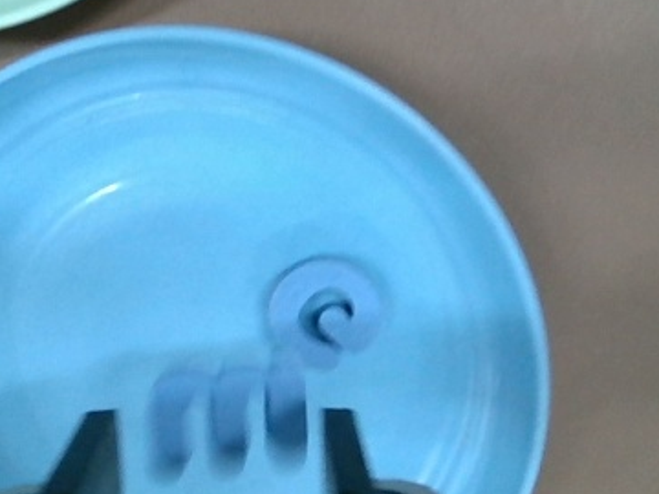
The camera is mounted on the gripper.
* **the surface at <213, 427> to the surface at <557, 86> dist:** 14.4 centimeters.
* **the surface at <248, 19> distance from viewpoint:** 20.1 centimeters.
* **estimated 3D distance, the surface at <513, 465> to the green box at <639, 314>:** Green box not visible.
